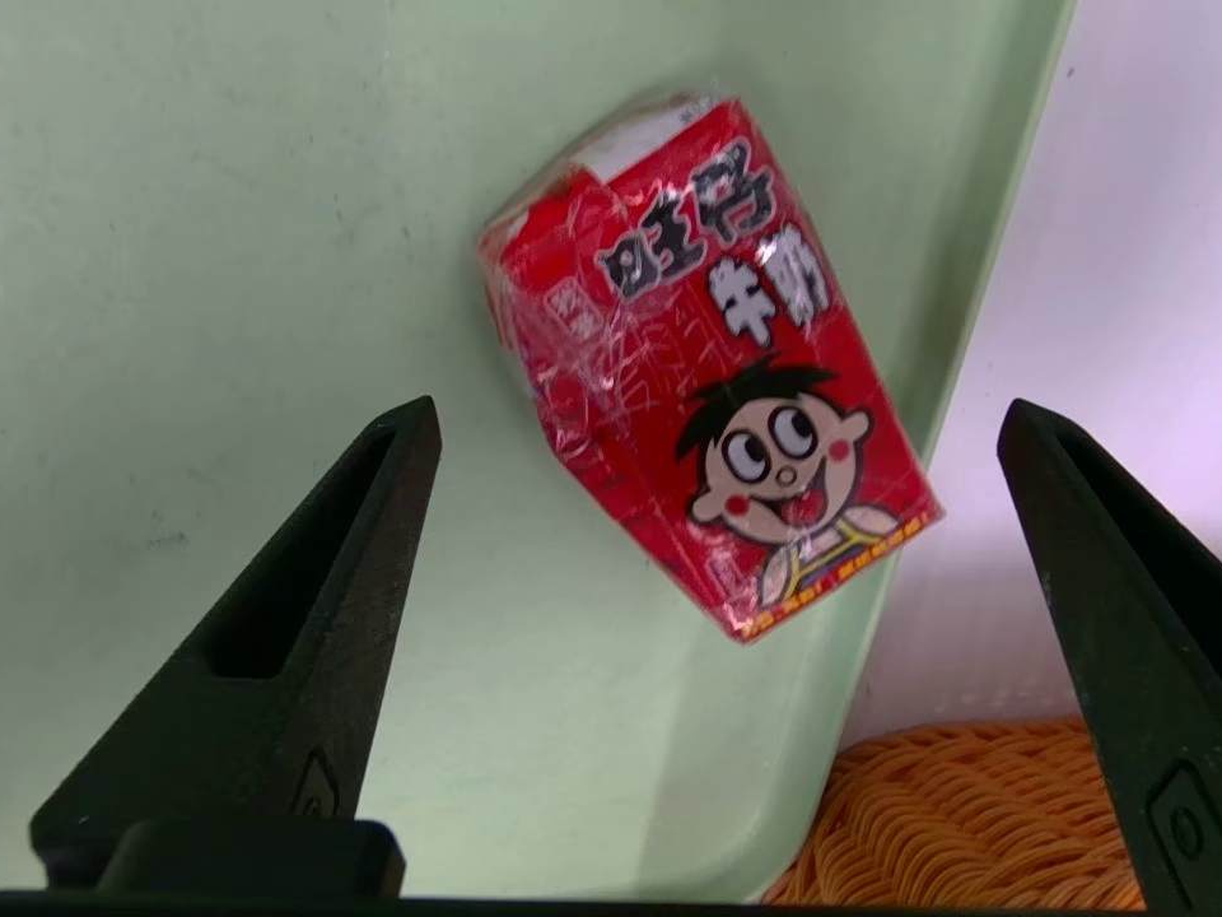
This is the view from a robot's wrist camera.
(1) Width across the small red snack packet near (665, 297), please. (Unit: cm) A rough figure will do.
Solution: 6 cm
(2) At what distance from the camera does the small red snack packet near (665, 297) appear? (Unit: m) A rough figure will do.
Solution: 0.13 m
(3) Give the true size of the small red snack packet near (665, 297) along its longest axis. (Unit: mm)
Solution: 91 mm
